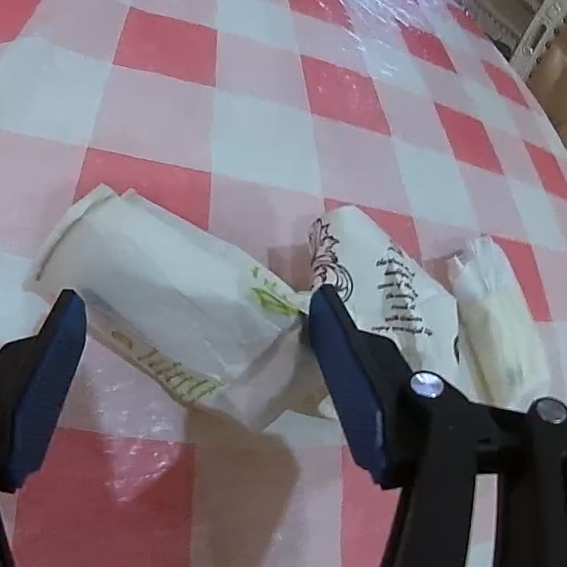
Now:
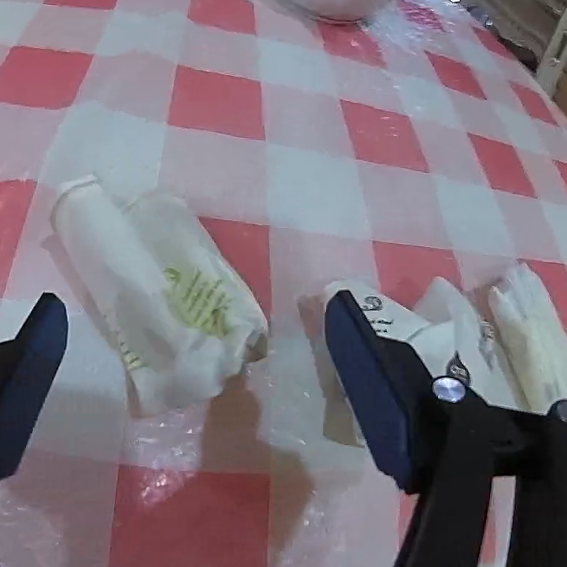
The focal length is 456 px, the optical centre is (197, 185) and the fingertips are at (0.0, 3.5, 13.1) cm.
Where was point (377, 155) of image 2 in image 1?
[335, 113]
